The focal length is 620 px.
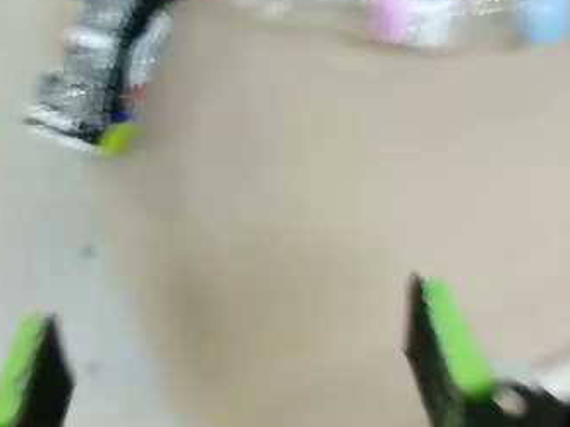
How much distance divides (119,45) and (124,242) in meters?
0.106

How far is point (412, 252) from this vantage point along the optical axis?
12.71 inches

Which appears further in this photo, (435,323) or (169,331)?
(169,331)

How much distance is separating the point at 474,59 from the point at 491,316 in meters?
0.138

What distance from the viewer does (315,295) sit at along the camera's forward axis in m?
0.324

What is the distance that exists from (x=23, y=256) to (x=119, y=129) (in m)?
1.050

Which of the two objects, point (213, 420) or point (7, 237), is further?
point (7, 237)

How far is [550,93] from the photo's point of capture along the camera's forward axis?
0.321 m

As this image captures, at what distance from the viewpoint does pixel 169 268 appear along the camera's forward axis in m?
0.326

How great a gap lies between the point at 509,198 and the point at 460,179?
2.9 cm

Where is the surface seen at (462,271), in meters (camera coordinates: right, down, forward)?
(0.094, 0.032, 0.322)

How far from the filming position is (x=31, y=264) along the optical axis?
4.026ft

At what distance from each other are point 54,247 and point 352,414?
1.036 metres

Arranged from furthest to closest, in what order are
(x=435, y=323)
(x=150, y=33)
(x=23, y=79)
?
1. (x=23, y=79)
2. (x=150, y=33)
3. (x=435, y=323)

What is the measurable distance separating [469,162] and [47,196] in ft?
3.526

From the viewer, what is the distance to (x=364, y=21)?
1.031 feet

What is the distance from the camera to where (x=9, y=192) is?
122.4 cm

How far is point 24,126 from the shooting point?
1219 mm

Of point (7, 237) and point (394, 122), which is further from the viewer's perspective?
point (7, 237)

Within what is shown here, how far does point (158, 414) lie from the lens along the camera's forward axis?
1.222 meters

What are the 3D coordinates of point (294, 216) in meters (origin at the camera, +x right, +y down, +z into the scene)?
(0.005, 0.002, 0.324)

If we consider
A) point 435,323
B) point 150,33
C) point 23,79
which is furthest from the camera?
point 23,79

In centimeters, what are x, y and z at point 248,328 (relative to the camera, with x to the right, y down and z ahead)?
(-1.9, 6.1, 32.5)
